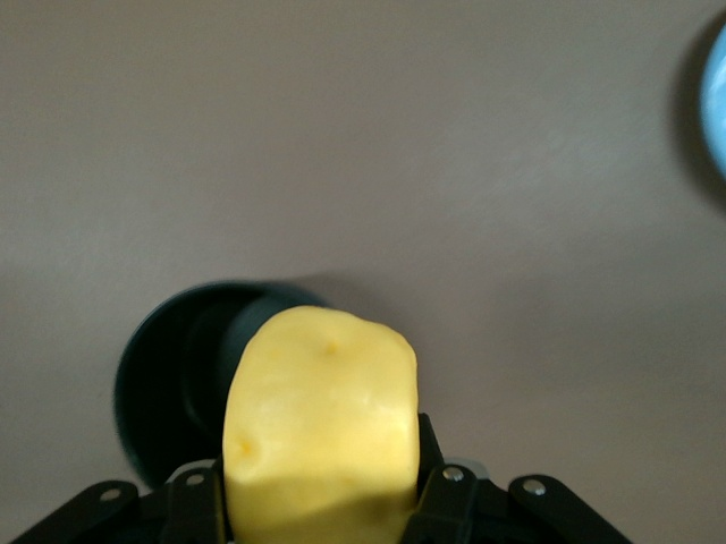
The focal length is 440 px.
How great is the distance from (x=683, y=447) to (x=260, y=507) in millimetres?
398

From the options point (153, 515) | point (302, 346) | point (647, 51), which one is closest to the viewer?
point (153, 515)

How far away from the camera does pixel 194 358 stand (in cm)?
36.6

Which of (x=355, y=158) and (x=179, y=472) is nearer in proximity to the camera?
(x=179, y=472)

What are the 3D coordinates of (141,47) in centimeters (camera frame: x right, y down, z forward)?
(-19.0, -19.3, 36.9)

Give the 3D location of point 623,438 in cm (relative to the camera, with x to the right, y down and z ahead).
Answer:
(21.8, 13.9, 36.8)

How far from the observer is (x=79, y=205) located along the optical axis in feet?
1.238

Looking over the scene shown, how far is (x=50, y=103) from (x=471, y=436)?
461 mm

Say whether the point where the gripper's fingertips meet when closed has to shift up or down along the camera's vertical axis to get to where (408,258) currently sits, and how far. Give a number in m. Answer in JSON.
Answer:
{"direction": "up", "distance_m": 0.072}

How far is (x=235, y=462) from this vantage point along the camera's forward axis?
0.117 metres

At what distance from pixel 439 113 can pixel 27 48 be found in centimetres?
35.6

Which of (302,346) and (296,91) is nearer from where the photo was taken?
(302,346)

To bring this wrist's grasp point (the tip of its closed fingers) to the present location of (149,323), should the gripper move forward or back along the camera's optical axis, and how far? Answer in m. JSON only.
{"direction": "forward", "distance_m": 0.131}

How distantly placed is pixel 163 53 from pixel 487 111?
27.6cm

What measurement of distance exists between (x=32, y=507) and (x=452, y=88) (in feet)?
1.703

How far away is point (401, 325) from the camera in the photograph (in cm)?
37.2

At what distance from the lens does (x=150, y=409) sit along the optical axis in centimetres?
32.3

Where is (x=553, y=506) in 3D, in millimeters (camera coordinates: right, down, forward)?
(42, 53, 99)

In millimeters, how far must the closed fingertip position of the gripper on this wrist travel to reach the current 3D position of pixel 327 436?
49

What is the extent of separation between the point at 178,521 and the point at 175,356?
28.3 cm

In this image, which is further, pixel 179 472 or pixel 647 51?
pixel 647 51

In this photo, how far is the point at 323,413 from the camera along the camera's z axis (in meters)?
0.119

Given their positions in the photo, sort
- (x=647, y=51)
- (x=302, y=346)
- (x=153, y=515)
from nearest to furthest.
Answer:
(x=153, y=515), (x=302, y=346), (x=647, y=51)

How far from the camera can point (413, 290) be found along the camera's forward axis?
1.212 ft

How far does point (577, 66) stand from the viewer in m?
0.354

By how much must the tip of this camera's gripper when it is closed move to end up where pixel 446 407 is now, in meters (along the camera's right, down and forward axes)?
(0.080, 0.054, 0.209)

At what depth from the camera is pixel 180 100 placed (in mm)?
370
